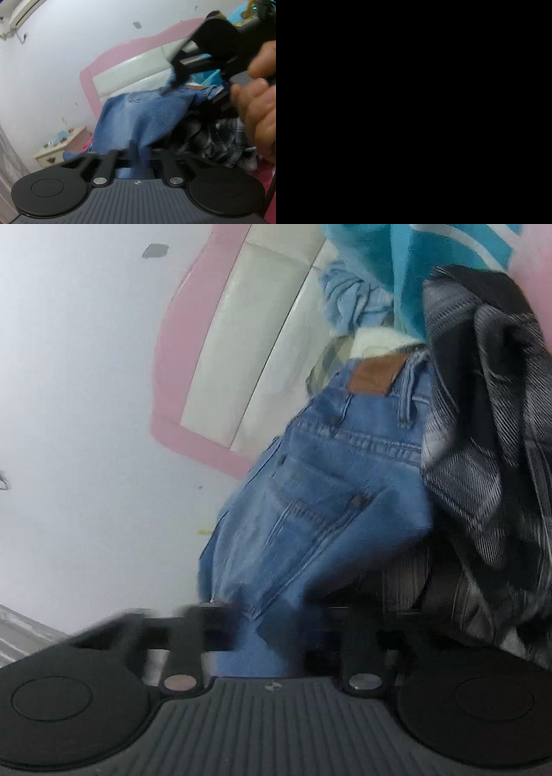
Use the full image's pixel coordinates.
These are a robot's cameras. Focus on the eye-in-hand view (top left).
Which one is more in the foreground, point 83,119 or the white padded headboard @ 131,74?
The white padded headboard @ 131,74 is nearer the lens.
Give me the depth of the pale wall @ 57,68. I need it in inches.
The depth is 39.4 inches.
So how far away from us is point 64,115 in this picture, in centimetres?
Roughly 112.9 centimetres.
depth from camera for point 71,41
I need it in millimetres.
Maybe 959 millimetres.
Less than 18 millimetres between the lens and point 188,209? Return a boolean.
False
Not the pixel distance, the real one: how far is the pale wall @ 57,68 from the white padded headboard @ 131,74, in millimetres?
727 millimetres or so.
